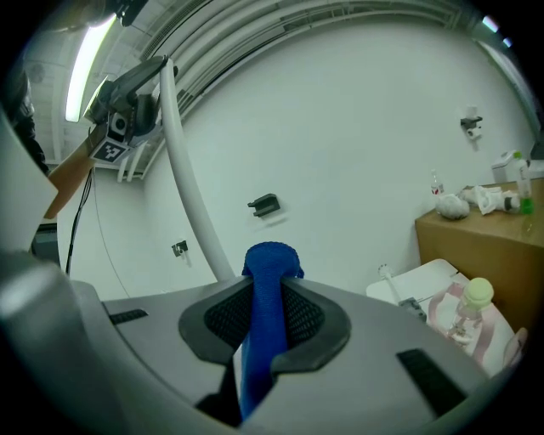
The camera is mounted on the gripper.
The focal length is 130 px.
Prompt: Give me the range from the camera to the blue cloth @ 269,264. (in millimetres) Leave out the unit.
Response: 100

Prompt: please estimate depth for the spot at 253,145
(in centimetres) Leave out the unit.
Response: 89

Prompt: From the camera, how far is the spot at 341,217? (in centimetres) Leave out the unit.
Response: 69

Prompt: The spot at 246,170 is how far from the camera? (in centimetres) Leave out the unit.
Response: 92

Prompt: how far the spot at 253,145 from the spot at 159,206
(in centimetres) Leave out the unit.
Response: 171

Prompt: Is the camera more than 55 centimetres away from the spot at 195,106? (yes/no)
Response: yes

